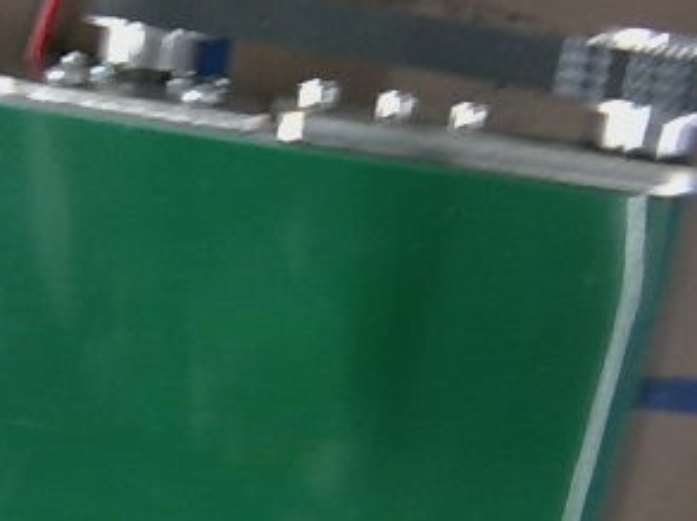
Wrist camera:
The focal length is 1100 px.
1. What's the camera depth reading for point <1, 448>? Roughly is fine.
The camera is 0.20 meters from point <1, 448>.
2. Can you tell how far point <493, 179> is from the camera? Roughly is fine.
I'd say 0.21 meters.
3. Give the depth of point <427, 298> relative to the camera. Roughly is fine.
Around 0.21 meters.
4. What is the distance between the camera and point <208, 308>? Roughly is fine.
It's 0.20 meters away.
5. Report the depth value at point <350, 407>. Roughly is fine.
It's about 0.21 meters away.
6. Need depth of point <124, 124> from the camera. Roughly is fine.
Depth: 0.19 meters.
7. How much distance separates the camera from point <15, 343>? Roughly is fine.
It's roughly 0.20 meters from the lens.
